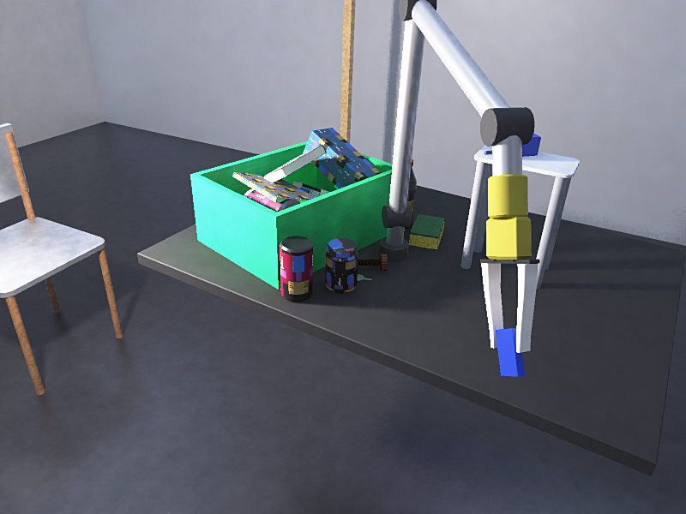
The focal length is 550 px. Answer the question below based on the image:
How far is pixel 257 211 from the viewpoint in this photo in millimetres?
1118

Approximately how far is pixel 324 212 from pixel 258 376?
1.16m

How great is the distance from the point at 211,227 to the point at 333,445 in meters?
0.96

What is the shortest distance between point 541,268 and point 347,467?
3.252 ft

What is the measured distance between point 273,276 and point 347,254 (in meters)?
0.17

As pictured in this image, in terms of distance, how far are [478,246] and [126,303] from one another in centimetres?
181.8

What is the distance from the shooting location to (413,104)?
110.8 cm

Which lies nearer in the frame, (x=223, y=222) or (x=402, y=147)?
(x=402, y=147)

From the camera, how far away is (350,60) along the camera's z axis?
9.264 feet

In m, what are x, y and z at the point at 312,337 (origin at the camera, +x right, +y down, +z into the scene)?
(-0.131, 0.348, 2.370)

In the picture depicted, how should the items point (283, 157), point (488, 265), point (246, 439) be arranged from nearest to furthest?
1. point (488, 265)
2. point (283, 157)
3. point (246, 439)

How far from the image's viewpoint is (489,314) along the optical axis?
80.0cm

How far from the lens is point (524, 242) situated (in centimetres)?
75.9

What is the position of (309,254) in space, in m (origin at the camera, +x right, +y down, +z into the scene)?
(-0.066, -0.004, 1.081)

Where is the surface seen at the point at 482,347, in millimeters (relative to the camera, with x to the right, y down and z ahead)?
(257, 167, 1018)

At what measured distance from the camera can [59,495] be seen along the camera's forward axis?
167.1cm

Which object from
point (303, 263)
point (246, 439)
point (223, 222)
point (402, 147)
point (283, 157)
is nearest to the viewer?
point (303, 263)

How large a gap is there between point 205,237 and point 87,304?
59.29 inches

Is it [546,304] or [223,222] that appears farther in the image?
[223,222]

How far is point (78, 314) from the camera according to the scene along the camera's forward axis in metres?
2.46

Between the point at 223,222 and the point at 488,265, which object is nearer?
the point at 488,265

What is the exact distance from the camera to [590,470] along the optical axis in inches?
71.34

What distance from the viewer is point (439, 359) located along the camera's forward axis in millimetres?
985
